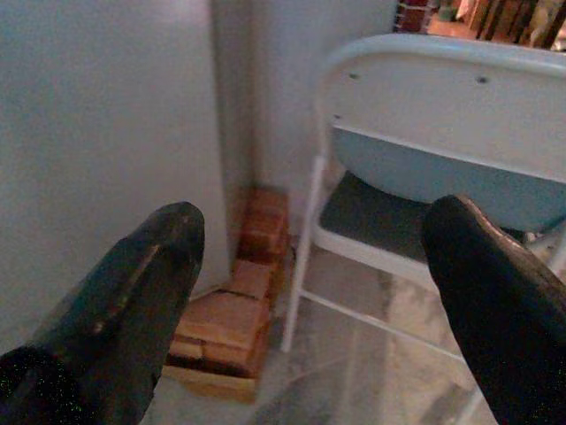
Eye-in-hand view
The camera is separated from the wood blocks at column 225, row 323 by 74.8 cm.
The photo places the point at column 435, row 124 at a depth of 48.6 cm.
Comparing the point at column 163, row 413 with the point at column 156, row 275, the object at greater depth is the point at column 163, row 413.
